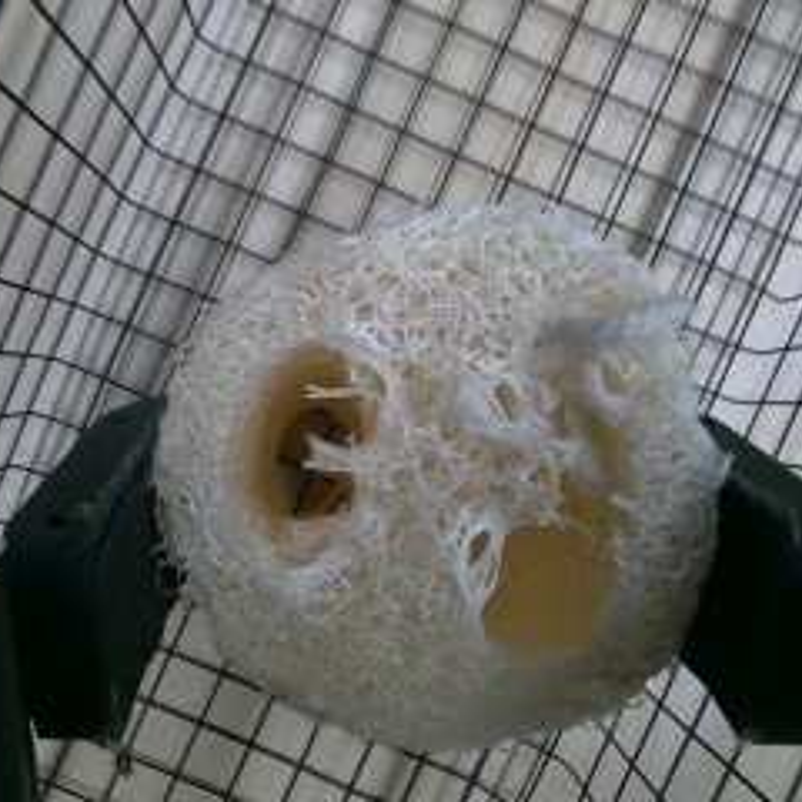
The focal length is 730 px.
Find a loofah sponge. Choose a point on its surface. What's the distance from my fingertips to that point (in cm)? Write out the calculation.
Where the fingertips would meet: at (399, 449), depth ~ 11.4 cm
Loofah sponge: at (442, 462), depth ~ 6.3 cm
Forward = object depth - fingertip depth = 6.3 - 11.4 = -5.1 cm
Right of the fingertips ~ 0.0 cm
Down from the fingertips ~ -0.2 cm
Distance = sqrt(forward**2 + right**2 + down**2) = sqrt((-5.1)**2 + 0.0**2 + (-0.2)**2) = 5.1 cm
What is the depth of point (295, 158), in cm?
16.5
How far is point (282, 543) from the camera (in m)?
0.068
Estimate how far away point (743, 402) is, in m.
0.166
